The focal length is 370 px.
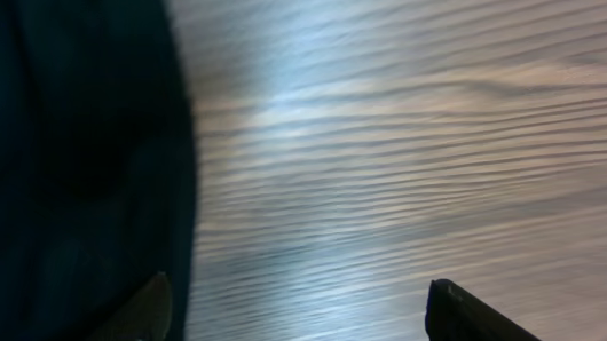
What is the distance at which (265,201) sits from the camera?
0.173 metres

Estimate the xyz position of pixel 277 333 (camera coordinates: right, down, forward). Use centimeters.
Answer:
(-1.3, 8.3, 19.0)

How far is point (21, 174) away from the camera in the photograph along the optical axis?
15.3cm

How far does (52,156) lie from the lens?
0.153m

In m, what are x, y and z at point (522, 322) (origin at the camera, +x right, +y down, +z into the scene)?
(0.127, 0.088, 0.217)

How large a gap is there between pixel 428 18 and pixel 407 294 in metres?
0.139

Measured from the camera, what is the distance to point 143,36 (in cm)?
14.9

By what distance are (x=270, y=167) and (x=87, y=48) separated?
3.50 inches

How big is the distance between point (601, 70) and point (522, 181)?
7.0cm

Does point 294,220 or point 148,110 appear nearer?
point 148,110

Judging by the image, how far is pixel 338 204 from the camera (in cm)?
18.0

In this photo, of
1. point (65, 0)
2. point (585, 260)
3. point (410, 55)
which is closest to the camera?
point (65, 0)

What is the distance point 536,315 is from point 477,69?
0.487 feet

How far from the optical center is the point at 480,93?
0.181m

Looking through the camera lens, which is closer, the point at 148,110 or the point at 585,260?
the point at 148,110

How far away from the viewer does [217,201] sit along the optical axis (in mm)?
169

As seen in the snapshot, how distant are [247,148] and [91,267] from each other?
87mm

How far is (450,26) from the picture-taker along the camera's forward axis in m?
0.171

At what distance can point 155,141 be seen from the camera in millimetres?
158

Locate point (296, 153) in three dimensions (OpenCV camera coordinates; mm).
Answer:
(-3, -8, 171)

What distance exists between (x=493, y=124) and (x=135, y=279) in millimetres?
187

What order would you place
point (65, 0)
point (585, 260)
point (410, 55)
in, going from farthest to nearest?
point (585, 260) > point (410, 55) > point (65, 0)
